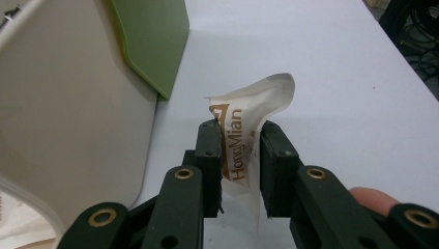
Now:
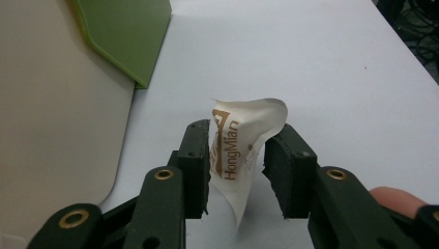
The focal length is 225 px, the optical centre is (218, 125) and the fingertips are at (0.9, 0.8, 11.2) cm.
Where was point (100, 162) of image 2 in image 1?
[130, 169]
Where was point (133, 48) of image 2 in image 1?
[159, 63]
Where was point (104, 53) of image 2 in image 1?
[137, 69]
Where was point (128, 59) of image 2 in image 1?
[155, 74]
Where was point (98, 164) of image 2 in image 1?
[129, 171]
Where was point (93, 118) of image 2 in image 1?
[126, 129]
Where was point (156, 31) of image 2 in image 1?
[177, 46]
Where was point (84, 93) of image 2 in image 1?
[120, 106]
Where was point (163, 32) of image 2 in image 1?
[182, 47]
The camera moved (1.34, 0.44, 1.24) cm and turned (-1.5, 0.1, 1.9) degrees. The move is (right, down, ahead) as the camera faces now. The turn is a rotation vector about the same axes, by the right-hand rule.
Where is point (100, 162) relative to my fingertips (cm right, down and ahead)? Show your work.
Match in image 1: (130, 169)
Lens distortion: small
With the camera's turn undone = (130, 169) rotated by (1.5, -0.1, -1.9) degrees = (131, 166)
Disparity in x = 131 - 100 = 31 px
Pixels from centre = 131 - 218 = -87 px
Depth = (focal length · move right - pixels from centre · move ahead) / disparity = (225 · 1.34 - (-87) · 1.24) / 31 = (301.5 - (-107.88)) / 31 = 409.38 / 31 = 13.2 cm
Right of the camera = (x - centre x) · depth / focal length = (100 - 218) · 13.2 / 225 = -6.9 cm
Down from the camera = (y - centre y) · depth / focal length = (162 - 125) · 13.2 / 225 = 2.2 cm
Offset = (right, down, depth) - fingertips = (-6.9, 2.2, 13.2) - (0.9, 0.8, 11.2) = (-7.8, 1.4, 2.0) cm
Between the fingers? no
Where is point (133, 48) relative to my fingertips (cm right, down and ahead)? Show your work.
Match in image 1: (159, 63)
Lens distortion: small
With the camera's turn undone = (159, 63) rotated by (1.5, -0.1, -1.9) degrees = (156, 59)
Disparity in x = 156 - 133 = 23 px
Pixels from centre = 156 - 218 = -62 px
Depth = (focal length · move right - pixels from centre · move ahead) / disparity = (225 · 1.34 - (-62) · 1.24) / 23 = (301.5 - (-76.88)) / 23 = 378.38 / 23 = 16.5 cm
Right of the camera = (x - centre x) · depth / focal length = (133 - 218) · 16.5 / 225 = -6.2 cm
Down from the camera = (y - centre y) · depth / focal length = (48 - 125) · 16.5 / 225 = -5.6 cm
Offset = (right, down, depth) - fingertips = (-6.2, -5.6, 16.5) - (0.9, 0.8, 11.2) = (-7.1, -6.4, 5.3) cm
Between the fingers? no
